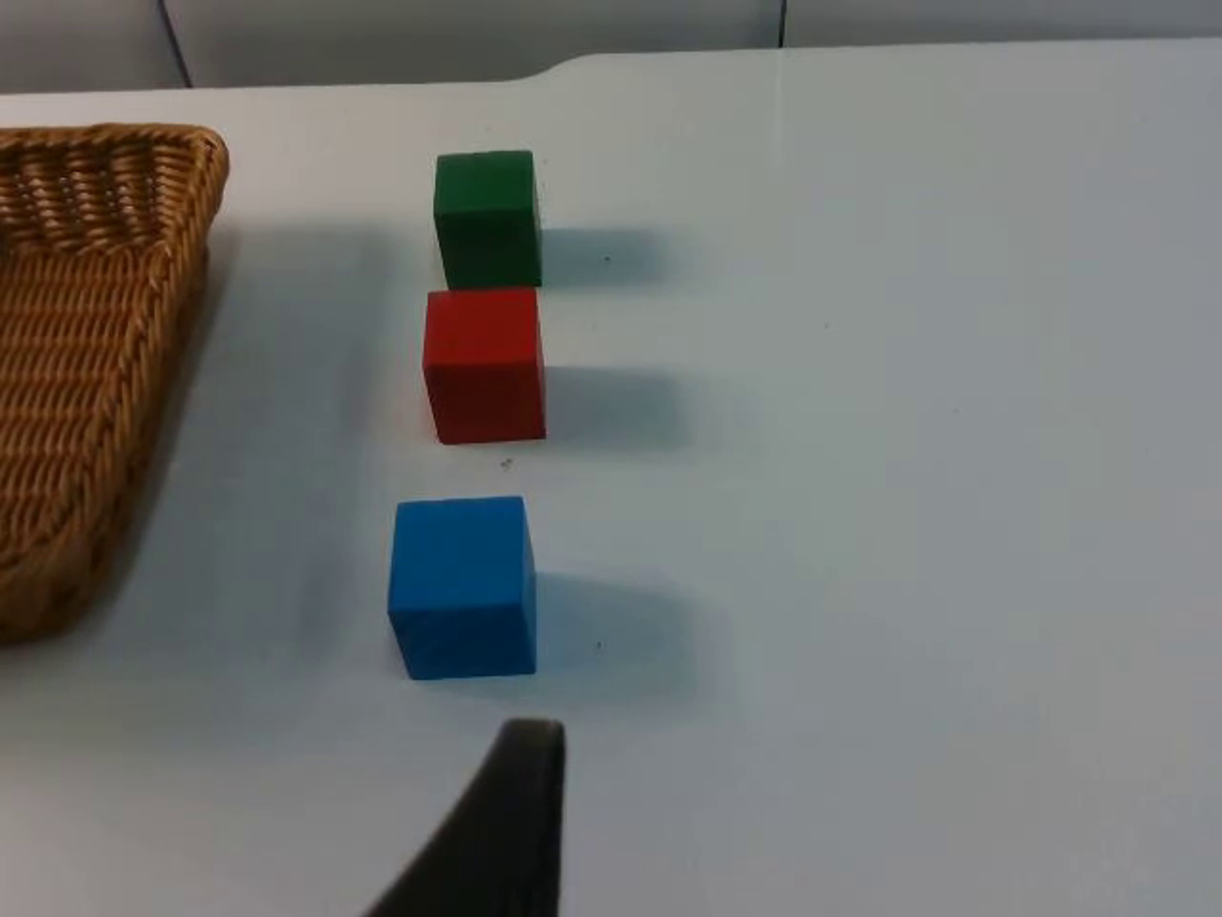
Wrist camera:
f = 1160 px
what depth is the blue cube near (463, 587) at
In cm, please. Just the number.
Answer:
41.5
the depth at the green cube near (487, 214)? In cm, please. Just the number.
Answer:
56.6
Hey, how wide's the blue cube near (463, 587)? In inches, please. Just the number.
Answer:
2.0
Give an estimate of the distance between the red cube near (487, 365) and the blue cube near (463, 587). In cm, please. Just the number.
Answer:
11.7
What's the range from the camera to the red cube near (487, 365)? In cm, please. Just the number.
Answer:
49.3
